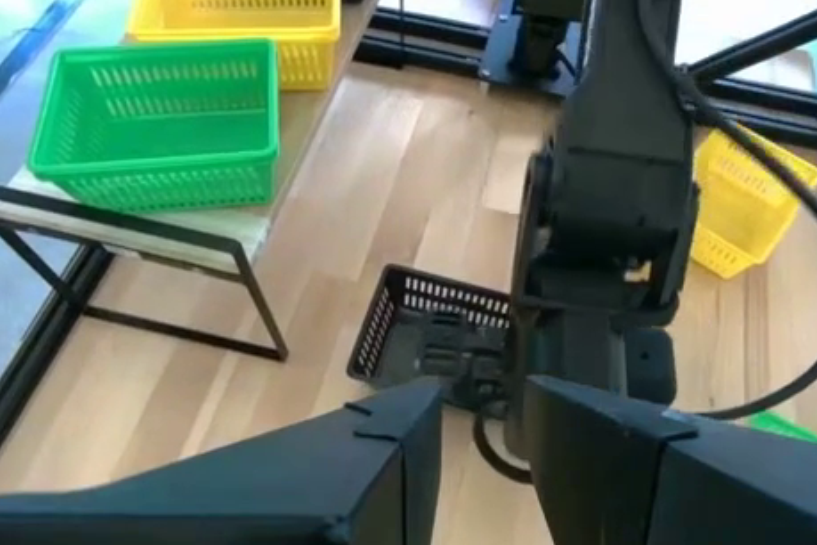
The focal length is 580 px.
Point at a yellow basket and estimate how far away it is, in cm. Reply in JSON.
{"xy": [180, 13], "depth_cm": 48.1}
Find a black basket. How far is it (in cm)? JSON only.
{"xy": [413, 305], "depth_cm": 55.0}
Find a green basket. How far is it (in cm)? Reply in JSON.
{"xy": [157, 127], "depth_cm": 43.6}
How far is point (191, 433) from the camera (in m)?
0.493
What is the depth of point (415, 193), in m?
0.632
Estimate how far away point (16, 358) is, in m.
0.500
